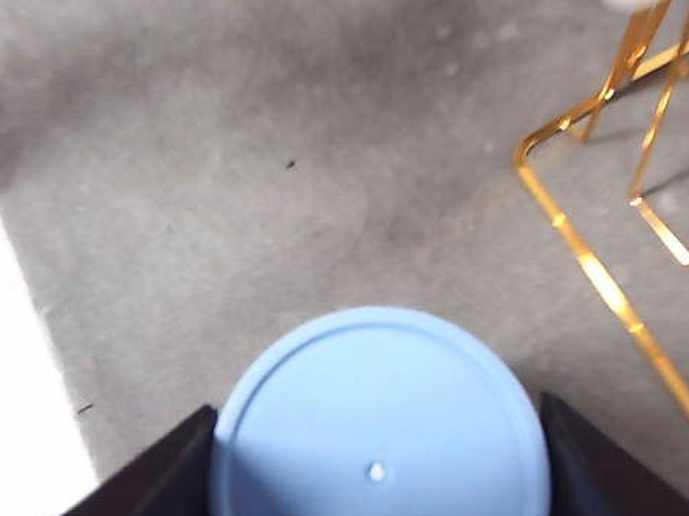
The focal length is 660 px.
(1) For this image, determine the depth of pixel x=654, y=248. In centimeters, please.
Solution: About 30.8 centimeters.
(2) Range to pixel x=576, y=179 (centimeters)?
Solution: About 32.5 centimeters.
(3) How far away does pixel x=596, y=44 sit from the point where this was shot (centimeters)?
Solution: About 34.5 centimeters.
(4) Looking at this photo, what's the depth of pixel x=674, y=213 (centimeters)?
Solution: About 31.1 centimeters.
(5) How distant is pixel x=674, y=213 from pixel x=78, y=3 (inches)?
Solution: About 14.2 inches.
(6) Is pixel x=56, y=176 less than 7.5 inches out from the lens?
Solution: No.
